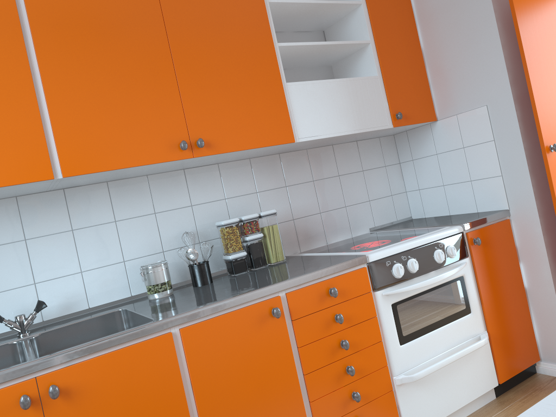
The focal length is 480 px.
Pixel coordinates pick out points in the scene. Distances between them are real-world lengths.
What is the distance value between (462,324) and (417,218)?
3.00ft

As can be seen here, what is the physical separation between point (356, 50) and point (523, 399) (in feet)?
6.39

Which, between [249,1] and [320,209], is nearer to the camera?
[249,1]

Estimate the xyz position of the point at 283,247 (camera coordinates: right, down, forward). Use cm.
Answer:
(10, 22, 235)

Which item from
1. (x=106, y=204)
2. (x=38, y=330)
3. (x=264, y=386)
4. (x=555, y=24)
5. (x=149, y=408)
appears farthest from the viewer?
(x=555, y=24)

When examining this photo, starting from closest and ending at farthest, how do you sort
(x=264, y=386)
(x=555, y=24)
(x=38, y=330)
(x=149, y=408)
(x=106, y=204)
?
(x=149, y=408) → (x=264, y=386) → (x=38, y=330) → (x=106, y=204) → (x=555, y=24)

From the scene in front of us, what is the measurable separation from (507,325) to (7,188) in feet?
7.60

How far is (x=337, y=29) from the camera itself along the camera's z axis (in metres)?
2.78

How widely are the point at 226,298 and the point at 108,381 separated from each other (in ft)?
1.52

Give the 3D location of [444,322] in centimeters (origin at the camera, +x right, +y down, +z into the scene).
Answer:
(82, 54, 218)

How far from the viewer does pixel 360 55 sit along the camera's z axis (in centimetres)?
266

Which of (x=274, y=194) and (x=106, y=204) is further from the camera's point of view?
(x=274, y=194)

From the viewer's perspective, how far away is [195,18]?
2.08 m

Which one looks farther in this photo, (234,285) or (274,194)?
(274,194)

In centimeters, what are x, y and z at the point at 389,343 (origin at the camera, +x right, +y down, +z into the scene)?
(53, 59, 201)

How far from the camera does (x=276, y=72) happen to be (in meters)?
2.26

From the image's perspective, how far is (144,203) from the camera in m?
2.26

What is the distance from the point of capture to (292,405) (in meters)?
1.76

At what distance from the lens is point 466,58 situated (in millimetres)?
2533

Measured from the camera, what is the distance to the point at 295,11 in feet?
8.15

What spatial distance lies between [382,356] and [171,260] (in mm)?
1042

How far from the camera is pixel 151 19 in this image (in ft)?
6.52

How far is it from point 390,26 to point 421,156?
778mm
